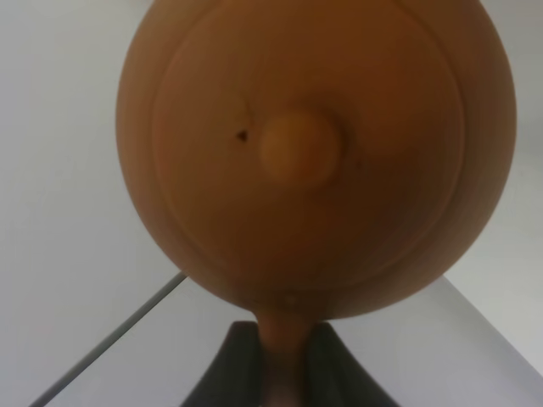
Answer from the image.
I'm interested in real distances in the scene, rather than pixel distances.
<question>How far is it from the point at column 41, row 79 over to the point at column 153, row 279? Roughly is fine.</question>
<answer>Roughly 0.11 m.</answer>
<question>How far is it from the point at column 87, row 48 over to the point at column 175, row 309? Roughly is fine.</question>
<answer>Roughly 0.13 m.</answer>
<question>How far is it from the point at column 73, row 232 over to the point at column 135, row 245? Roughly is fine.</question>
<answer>Roughly 0.03 m.</answer>
